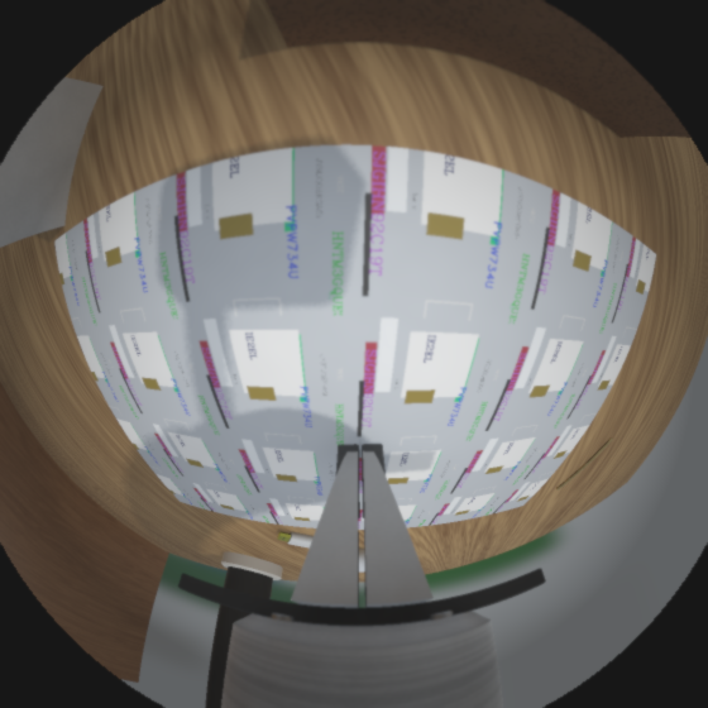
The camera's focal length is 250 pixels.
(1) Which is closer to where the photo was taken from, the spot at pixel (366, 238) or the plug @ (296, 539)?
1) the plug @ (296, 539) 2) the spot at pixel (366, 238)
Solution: 2) the spot at pixel (366, 238)
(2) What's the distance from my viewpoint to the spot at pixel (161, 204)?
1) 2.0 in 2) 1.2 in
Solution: 1) 2.0 in
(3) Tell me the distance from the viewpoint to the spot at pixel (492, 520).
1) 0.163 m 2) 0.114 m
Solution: 1) 0.163 m
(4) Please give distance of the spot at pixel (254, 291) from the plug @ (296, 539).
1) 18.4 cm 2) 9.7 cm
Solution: 1) 18.4 cm
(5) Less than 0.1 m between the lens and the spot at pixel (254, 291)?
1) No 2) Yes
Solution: 2) Yes
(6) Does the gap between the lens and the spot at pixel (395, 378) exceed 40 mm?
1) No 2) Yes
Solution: 2) Yes
